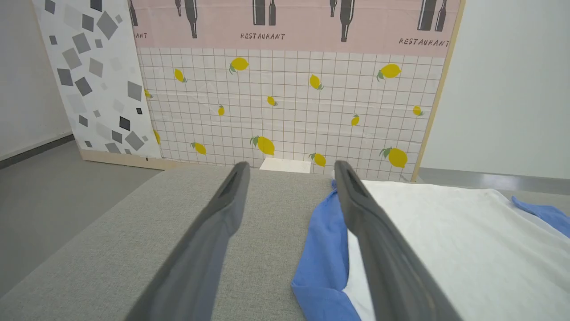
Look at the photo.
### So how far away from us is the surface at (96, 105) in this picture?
Roughly 108.7 cm.

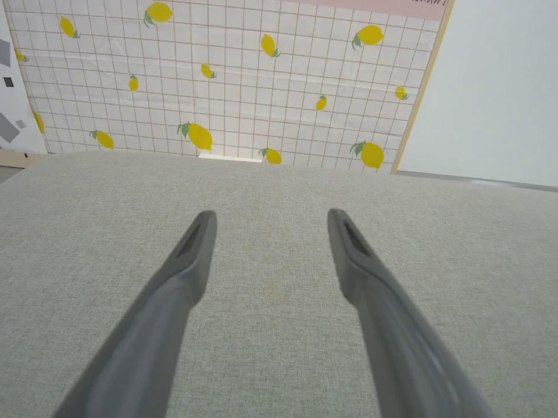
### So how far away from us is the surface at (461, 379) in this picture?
Roughly 6.3 cm.

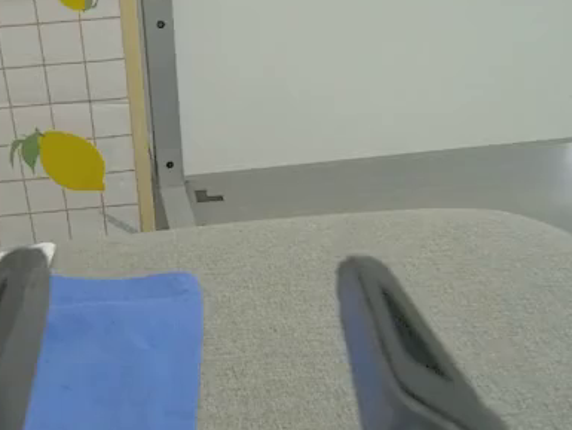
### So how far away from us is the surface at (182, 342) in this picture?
Roughly 35.2 cm.

